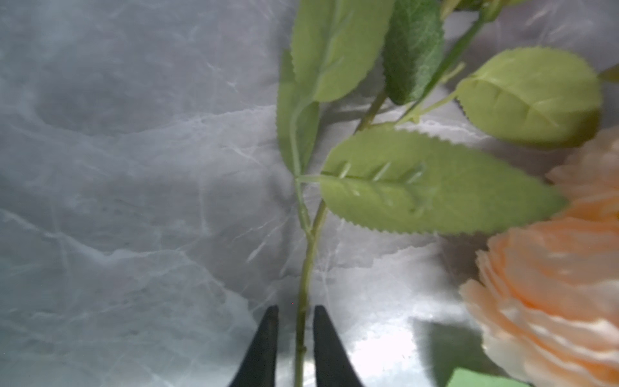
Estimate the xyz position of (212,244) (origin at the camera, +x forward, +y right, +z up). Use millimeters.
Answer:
(103, -40, -22)

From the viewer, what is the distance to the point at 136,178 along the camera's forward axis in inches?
4.08

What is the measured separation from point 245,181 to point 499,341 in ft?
0.37

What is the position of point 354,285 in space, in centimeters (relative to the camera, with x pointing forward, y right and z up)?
(10.4, 2.8, -4.0)

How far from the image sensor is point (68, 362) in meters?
0.10

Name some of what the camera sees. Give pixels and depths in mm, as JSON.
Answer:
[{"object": "green stem", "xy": [306, 268], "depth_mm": 103}]

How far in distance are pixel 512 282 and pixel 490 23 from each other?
11.7 centimetres

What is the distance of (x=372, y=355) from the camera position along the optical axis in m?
0.10

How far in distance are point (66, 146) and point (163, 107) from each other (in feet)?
0.16

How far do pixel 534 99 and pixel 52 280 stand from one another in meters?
0.22

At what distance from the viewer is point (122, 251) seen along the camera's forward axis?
10.3 cm

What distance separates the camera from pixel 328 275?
0.10 meters

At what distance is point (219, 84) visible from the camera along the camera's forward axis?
105 mm

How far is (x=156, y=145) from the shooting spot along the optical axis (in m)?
0.10

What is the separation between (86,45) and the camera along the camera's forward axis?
0.343 feet
